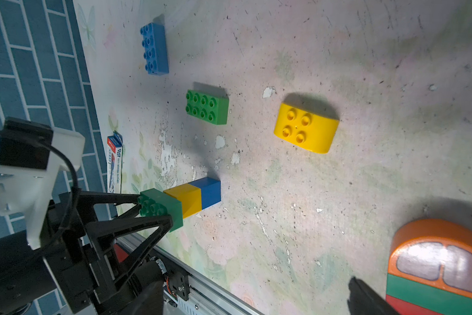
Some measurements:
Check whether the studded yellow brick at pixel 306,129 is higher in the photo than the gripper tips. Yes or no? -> Yes
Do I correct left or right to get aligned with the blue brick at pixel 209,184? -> left
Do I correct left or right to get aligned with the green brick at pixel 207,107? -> left
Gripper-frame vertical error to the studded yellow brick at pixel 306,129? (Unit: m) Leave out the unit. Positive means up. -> 0.035
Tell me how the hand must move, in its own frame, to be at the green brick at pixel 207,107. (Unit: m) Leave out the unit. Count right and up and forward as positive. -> (-0.060, 0.038, 0.216)
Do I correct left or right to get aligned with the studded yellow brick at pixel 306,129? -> right
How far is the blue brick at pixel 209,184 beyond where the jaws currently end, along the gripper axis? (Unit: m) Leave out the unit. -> 0.197
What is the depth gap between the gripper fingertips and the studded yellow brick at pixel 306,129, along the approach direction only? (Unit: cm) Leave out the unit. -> 12.9
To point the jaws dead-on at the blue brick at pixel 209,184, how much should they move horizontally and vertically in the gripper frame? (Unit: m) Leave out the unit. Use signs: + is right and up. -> (-0.063, -0.060)
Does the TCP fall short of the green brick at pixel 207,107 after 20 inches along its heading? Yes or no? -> No
